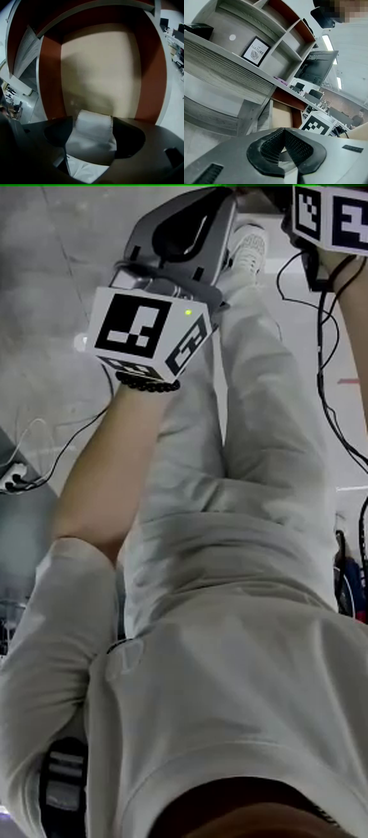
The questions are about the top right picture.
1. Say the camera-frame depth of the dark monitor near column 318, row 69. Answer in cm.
about 84.8 cm
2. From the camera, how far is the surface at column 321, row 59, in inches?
about 33.7 in
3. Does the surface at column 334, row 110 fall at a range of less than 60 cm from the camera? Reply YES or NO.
NO
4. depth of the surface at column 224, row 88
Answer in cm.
about 14.3 cm
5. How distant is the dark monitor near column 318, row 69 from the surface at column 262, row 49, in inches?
about 34.1 in
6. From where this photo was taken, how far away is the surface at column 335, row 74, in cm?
about 248.6 cm
